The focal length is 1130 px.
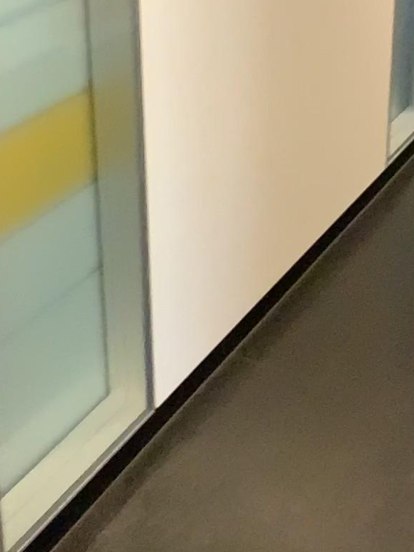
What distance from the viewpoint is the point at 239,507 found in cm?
210

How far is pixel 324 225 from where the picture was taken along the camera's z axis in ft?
9.25

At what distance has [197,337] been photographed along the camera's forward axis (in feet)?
7.68

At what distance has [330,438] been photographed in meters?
2.26

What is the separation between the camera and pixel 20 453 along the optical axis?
6.53 ft

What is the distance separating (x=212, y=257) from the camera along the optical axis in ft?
7.58
